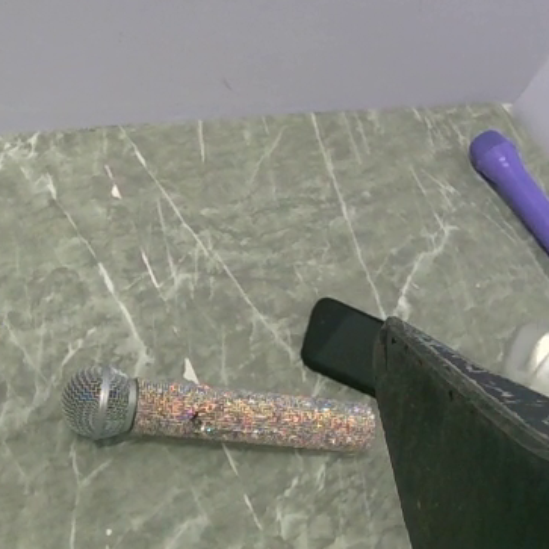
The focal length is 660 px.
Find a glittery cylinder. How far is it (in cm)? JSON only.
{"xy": [185, 409], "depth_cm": 45.2}
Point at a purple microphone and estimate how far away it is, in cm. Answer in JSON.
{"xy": [492, 151], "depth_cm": 77.2}
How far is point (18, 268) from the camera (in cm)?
53.6
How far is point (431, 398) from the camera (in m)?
0.110
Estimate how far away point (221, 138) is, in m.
0.707
